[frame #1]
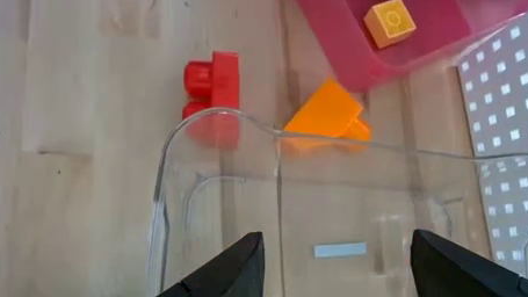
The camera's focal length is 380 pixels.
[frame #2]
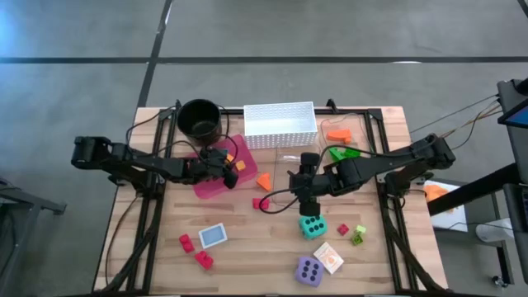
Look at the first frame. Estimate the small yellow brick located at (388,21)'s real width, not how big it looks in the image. I'd estimate 40 millimeters.
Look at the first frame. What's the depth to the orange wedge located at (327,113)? The camera is 291 millimeters from the orange wedge located at (327,113).
